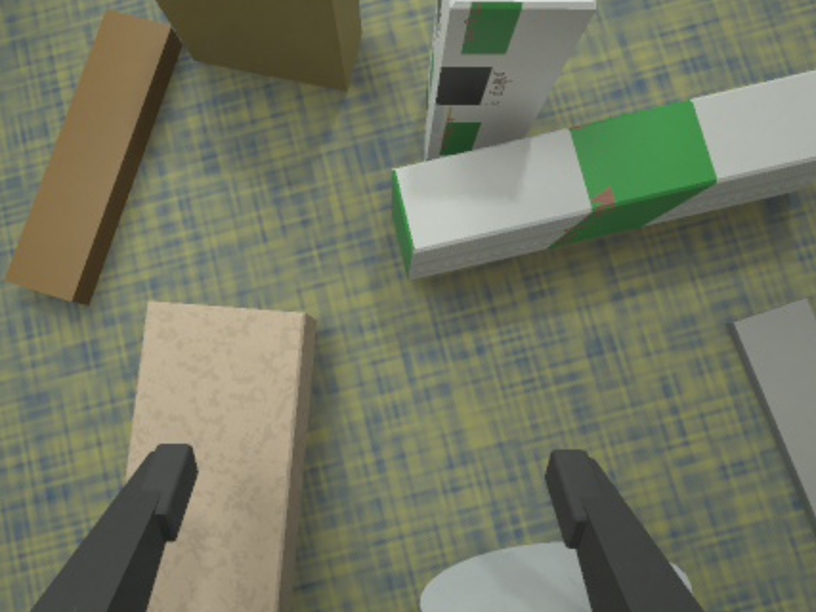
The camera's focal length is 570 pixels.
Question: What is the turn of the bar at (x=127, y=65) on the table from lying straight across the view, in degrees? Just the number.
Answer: 74

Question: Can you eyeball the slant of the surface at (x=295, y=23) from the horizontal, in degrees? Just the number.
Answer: 90

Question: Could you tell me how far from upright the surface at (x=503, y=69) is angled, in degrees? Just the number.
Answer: 0

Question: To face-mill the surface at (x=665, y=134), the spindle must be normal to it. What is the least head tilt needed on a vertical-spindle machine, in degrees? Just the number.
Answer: 0

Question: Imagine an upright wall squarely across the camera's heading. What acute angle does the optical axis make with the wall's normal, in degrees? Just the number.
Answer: 83

